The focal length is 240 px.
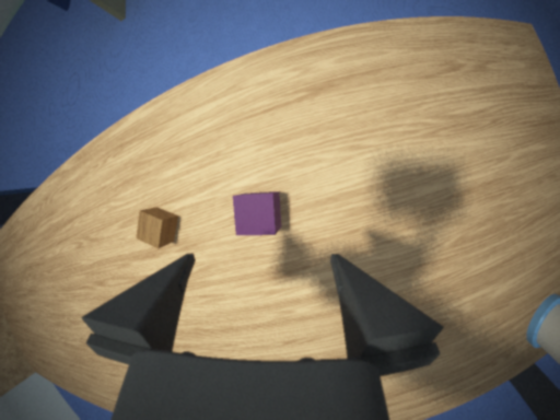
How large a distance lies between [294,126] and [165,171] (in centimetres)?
14.9

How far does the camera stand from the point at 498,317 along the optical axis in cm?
20.9

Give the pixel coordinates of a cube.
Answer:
[257,213]

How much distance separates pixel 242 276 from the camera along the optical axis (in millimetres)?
251

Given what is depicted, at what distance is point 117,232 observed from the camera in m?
0.273

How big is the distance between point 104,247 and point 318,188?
0.986 ft

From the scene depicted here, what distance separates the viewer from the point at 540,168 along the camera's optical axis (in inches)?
6.99

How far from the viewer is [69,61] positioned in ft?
3.647

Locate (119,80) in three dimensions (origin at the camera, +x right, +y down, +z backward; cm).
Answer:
(-92.4, -74.8, -105.4)

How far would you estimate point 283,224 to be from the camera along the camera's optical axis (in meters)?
0.237

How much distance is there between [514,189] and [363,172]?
0.648ft

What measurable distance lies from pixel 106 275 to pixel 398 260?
1.262 feet

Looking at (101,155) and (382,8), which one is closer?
(101,155)

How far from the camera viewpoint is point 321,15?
2.828 feet

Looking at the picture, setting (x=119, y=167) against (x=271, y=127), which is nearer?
(x=271, y=127)

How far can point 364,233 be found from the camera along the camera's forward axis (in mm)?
226

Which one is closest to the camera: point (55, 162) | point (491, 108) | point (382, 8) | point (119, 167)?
point (491, 108)

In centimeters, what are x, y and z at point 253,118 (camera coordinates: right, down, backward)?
(-2.6, -9.0, -22.8)
